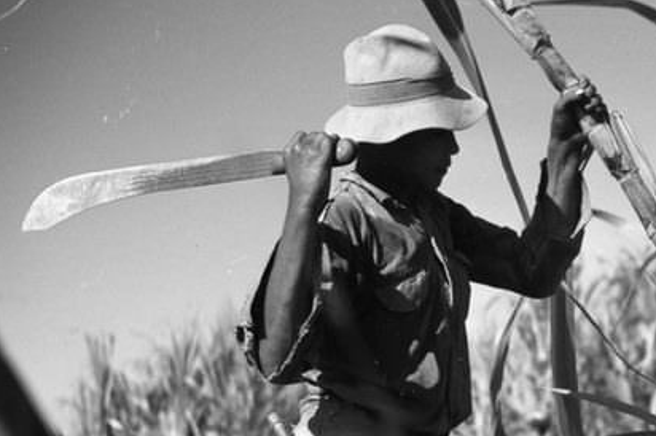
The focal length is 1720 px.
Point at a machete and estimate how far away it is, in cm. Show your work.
Pixel: (147, 182)
Opposite edges: (29, 210), (281, 156)
Size in the image = √((281 − 29)² + (210 − 156)²) = 258 px
Actual size ≈ 42.3 cm
Depth = focal length × actual size / size in the image = 1720 × 42.3 / 258 = 282.0 cm
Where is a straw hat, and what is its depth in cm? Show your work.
Pixel: (400, 88)
Opposite edges: (346, 85), (486, 104)
Size in the image = √((486 − 346)² + (104 − 85)²) = 141 px
Actual size ≈ 25.3 cm
Depth = focal length × actual size / size in the image = 1720 × 25.3 / 141 = 308.6 cm
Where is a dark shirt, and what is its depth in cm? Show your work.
Pixel: (406, 298)
Opposite edges: (269, 381), (553, 206)
Size in the image = √((553 − 269)² + (381 − 206)²) = 334 px
Actual size ≈ 59.8 cm
Depth = focal length × actual size / size in the image = 1720 × 59.8 / 334 = 308.0 cm
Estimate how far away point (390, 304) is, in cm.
305.2
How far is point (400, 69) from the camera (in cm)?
306.7
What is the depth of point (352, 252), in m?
2.999
